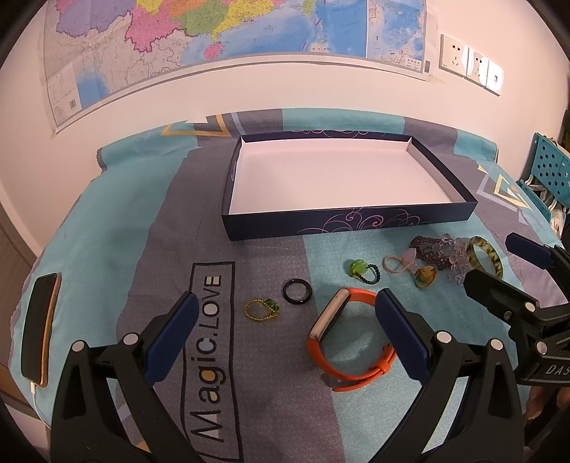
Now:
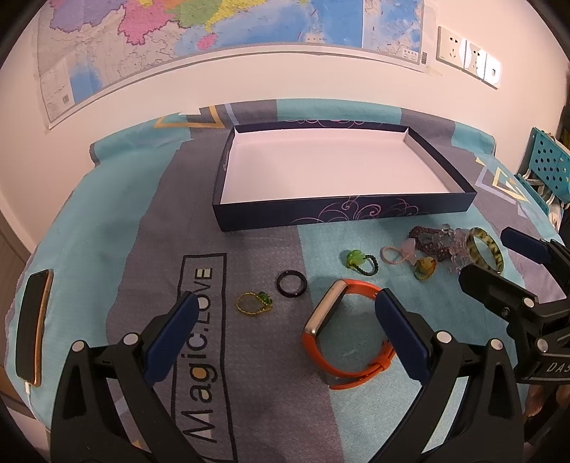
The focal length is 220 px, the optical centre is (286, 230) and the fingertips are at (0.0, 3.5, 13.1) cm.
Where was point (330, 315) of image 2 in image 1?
[333, 321]
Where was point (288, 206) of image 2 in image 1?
[293, 217]
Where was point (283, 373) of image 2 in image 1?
[288, 376]
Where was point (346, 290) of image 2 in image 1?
[349, 297]
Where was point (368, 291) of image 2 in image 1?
[369, 299]
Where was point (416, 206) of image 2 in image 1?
[417, 216]
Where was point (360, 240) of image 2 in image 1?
[363, 249]
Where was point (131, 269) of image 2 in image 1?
[140, 275]
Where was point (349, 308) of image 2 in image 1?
[351, 315]
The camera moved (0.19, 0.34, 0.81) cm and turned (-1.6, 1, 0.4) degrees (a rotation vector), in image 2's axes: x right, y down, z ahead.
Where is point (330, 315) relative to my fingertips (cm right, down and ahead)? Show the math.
Same point in image 1: (333, 321)
Lens distortion: small
With the camera's turn undone = (333, 321) rotated by (1.6, -1, -0.4) degrees = (329, 313)
Disparity in y = 313 - 315 = -2 px, too small to triangulate
Depth ≈ 12.8 cm
Right of the camera ≈ 2.7 cm
Down from the camera ≈ 5.3 cm
From the fingertips = (right, down, depth) - fingertips = (2.7, 5.3, 12.8) - (0.0, 3.5, 13.1) = (2.7, 1.8, -0.3) cm
Would closing now pinch that exact spot? maybe
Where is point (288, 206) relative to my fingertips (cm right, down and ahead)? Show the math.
Same point in image 1: (293, 217)
Lens distortion: small
With the camera's turn undone = (293, 217) rotated by (1.6, -1, -0.4) degrees = (289, 211)
Disparity in y = 211 - 206 = 5 px, too small to triangulate
Depth ≈ 18.0 cm
Right of the camera = (x - centre x) * depth / focal length = (288 - 286) * 18.0 / 220 = 0.2 cm
Down from the camera = (y - centre y) * depth / focal length = (206 - 230) * 18.0 / 220 = -2.0 cm
From the fingertips = (right, down, depth) - fingertips = (0.2, -2.0, 18.0) - (0.0, 3.5, 13.1) = (0.2, -5.5, 4.9) cm
Would closing now pinch that exact spot? no
